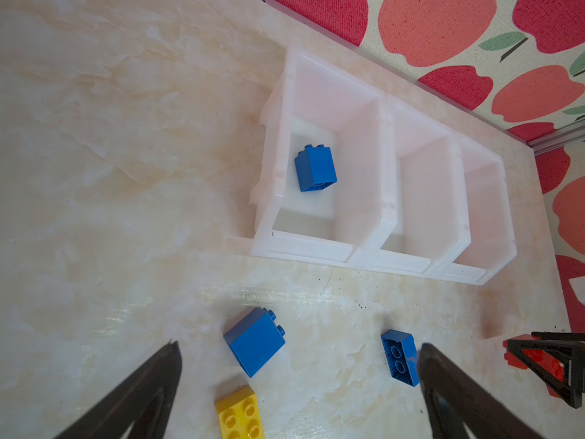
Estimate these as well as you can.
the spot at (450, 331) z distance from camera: 0.360 m
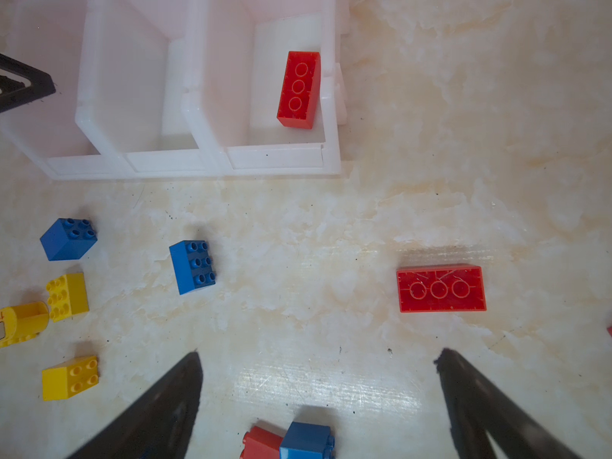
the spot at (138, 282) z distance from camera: 0.324 m
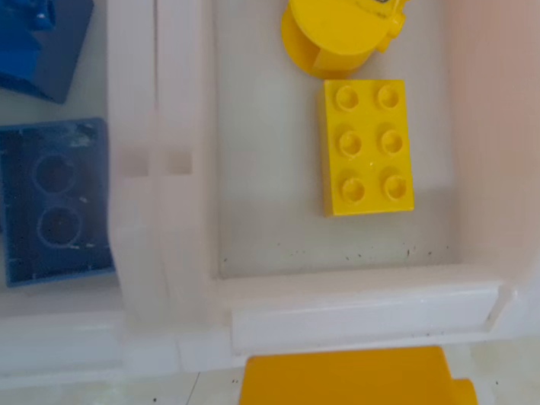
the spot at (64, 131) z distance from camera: 0.184 m
